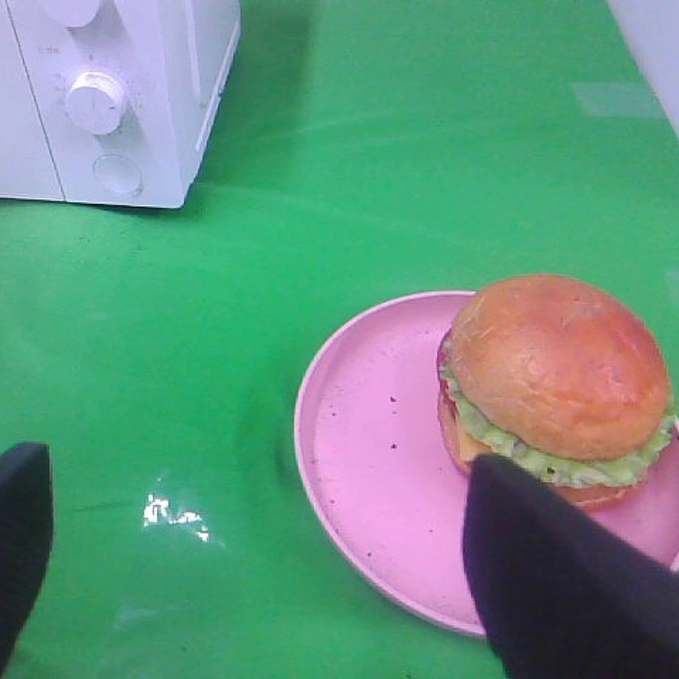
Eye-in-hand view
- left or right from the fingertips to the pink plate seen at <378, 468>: Right.
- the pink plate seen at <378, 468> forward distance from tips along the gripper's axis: 25.4 centimetres.
